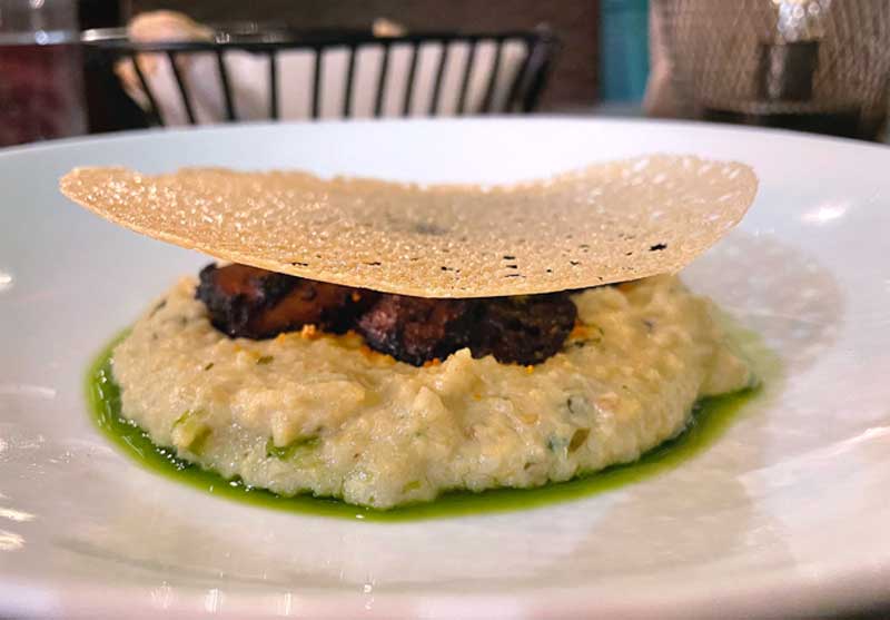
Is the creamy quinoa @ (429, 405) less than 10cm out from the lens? no
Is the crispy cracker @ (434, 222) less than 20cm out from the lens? no
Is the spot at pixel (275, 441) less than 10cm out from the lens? no
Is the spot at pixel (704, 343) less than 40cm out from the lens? yes
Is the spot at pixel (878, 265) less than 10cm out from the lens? no
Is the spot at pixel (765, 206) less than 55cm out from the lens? yes
